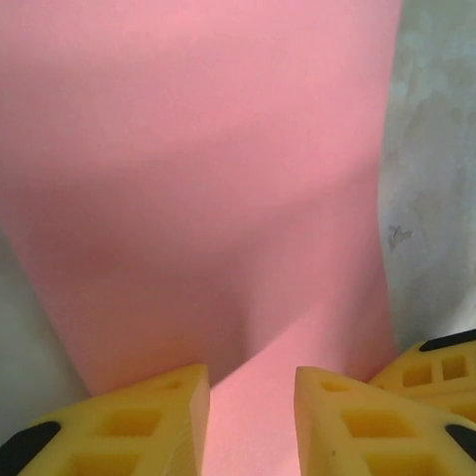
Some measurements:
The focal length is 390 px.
From the hand's current position, the pink paper seen at x=173, y=156 is to the left.
The forward offset of the pink paper seen at x=173, y=156 from the gripper's fingertips along the gripper's pointing direction is 0.5 inches.
To be aimed dead at the pink paper seen at x=173, y=156, I should move in my camera view up.
